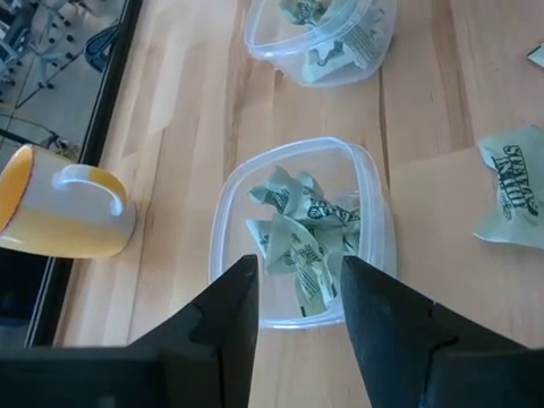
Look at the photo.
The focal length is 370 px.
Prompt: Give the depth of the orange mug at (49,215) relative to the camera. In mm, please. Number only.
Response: 279

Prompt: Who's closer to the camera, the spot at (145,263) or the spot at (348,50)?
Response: spot at (348,50)

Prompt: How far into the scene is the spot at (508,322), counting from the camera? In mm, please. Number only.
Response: 148

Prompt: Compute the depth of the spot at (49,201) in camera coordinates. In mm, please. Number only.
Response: 277

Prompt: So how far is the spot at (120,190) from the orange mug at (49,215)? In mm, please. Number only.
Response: 55

